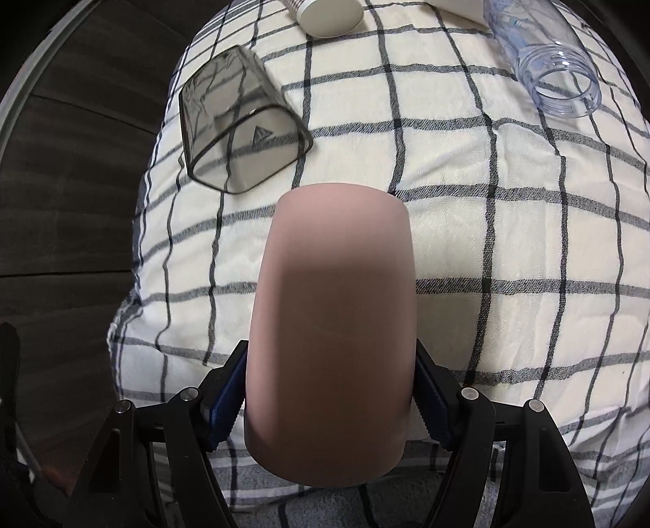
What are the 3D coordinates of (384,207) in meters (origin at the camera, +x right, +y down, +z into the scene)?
(0.020, -0.026, 0.086)

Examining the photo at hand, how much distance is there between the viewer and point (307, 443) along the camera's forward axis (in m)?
0.069

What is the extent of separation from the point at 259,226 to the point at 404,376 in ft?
0.409

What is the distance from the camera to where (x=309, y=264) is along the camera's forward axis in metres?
0.081

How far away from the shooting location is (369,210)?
84 millimetres

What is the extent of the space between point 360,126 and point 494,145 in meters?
0.084

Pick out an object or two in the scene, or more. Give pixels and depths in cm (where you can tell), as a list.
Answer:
- checked cloth (467, 228): 11.8 cm
- pink cup (331, 325): 7.6 cm
- smoky clear cup (240, 126)
- clear plastic bottle (544, 57)

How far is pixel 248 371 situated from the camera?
0.087 meters

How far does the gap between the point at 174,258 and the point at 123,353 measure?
0.119 meters

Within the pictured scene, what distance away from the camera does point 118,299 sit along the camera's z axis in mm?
465

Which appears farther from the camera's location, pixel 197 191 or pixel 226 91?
pixel 197 191

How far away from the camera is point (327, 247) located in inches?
3.16

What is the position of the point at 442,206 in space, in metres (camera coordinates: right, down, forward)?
(0.061, -0.039, 0.121)

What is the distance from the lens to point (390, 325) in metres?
0.081

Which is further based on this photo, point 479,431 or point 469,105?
point 469,105

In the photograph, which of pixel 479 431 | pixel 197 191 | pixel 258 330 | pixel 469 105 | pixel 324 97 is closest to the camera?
pixel 479 431

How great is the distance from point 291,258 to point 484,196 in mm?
110

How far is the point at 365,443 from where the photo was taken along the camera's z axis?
7.0cm
